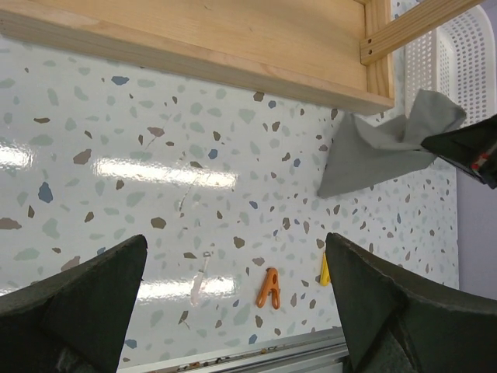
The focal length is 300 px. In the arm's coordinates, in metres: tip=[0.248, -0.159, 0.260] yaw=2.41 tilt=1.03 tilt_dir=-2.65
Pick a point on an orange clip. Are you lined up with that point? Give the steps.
Orange clip: at (269, 287)
Where the gripper would land if lowered vertically: (142, 225)
Error right in the picture ≈ 0.176 m
Error up in the picture ≈ -0.089 m
Picture right, in the arm's axes = (cos(yaw), sin(yaw)) = (cos(2.41), sin(2.41)) = (-0.744, 0.668)
Picture up, in the arm's axes = (-sin(yaw), cos(yaw)) = (-0.668, -0.744)
Move = error right * picture right + error up * picture up = 0.176 * (-0.744, 0.668) + (-0.089) * (-0.668, -0.744) = (-0.071, 0.184) m
Target = tip + move = (0.248, -0.159) + (-0.071, 0.184) = (0.177, 0.025) m
Distance to move = sqrt((-0.071)^2 + 0.184^2) = 0.197 m
Lined up (within 0.02 m)? 0.197 >= 0.02, so no
